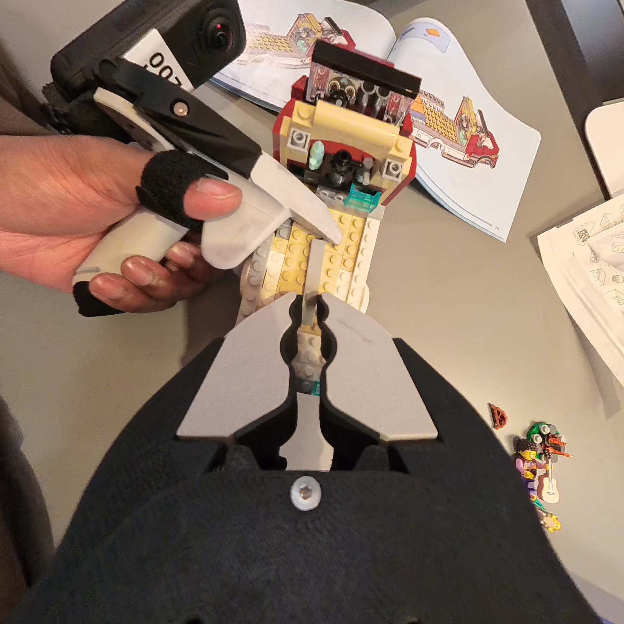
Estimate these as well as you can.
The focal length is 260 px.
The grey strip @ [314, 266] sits 0.142 metres from the camera.
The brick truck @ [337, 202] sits 0.140 metres from the camera.
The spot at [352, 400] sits 0.072 metres from the camera.
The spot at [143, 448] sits 0.061 metres from the camera.
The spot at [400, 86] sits 0.112 metres from the camera.
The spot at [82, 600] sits 0.038 metres from the camera.
